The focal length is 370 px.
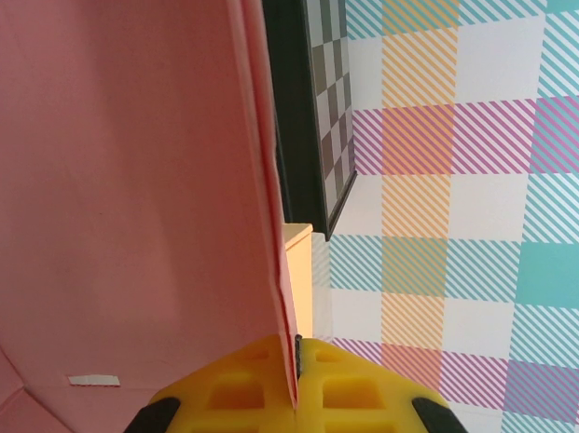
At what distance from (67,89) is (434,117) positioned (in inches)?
17.84

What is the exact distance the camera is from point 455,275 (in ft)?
1.659

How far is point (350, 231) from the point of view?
53.8cm

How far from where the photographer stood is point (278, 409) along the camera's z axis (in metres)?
0.059

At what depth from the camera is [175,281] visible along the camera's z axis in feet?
0.355

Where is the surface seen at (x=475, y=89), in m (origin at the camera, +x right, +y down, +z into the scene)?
(0.225, -0.153, 0.440)

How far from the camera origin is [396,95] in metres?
0.470

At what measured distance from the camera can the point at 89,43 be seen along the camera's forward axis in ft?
0.273

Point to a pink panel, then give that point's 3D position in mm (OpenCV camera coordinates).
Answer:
(135, 182), at (-41, -9, 96)

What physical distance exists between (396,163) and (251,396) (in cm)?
46.1

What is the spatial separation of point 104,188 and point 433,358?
568mm

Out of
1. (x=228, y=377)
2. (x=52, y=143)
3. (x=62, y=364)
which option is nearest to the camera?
(x=228, y=377)

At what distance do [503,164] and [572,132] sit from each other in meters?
0.076

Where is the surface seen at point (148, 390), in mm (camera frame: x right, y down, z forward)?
(-49, 61, 127)

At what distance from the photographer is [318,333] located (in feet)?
1.653

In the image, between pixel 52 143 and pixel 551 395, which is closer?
pixel 52 143

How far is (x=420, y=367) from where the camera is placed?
559 mm

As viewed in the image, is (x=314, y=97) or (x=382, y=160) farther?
(x=382, y=160)
